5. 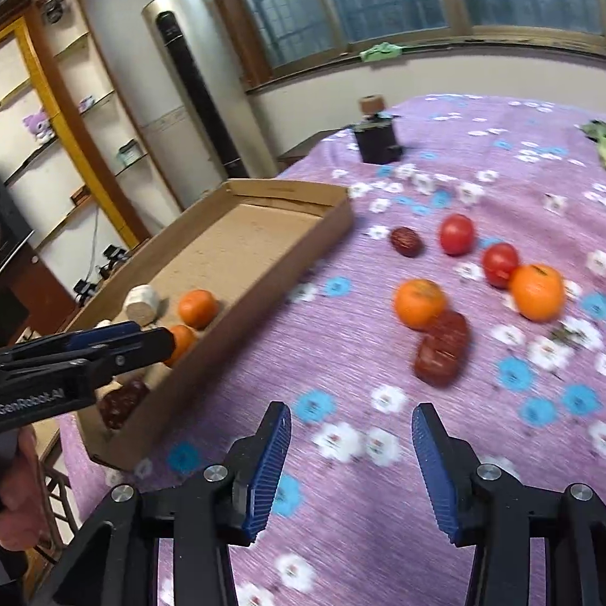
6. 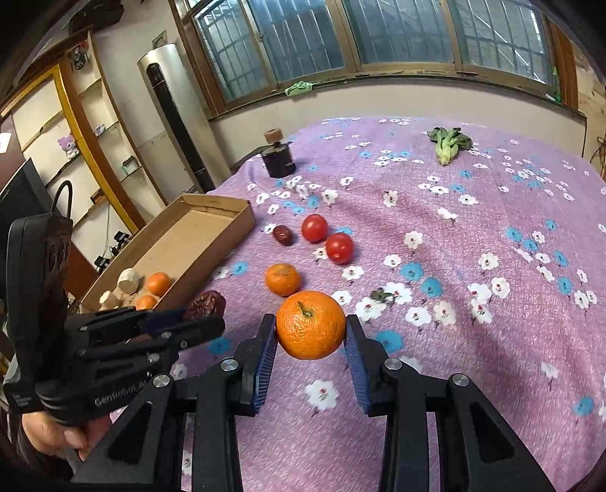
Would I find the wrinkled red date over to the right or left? left
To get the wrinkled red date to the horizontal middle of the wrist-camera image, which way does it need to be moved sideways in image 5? left
